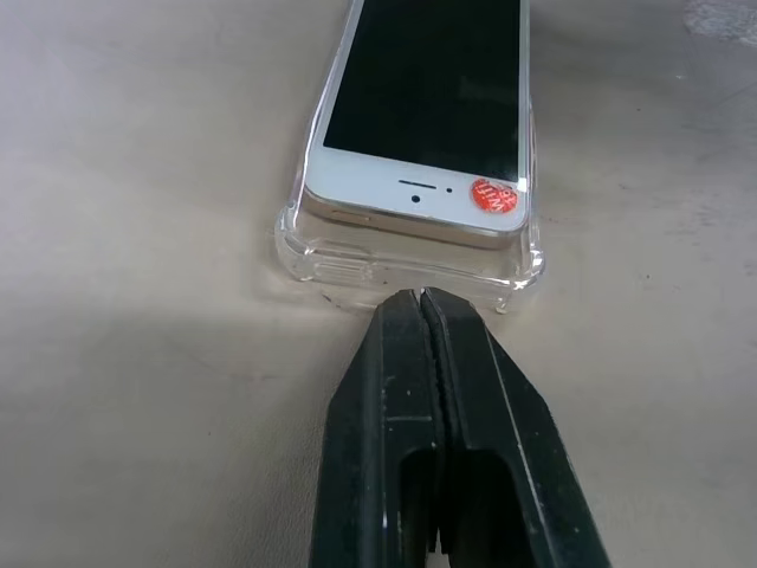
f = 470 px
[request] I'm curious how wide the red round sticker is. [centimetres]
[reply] 1.1
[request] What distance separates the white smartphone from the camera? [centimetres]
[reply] 11.2
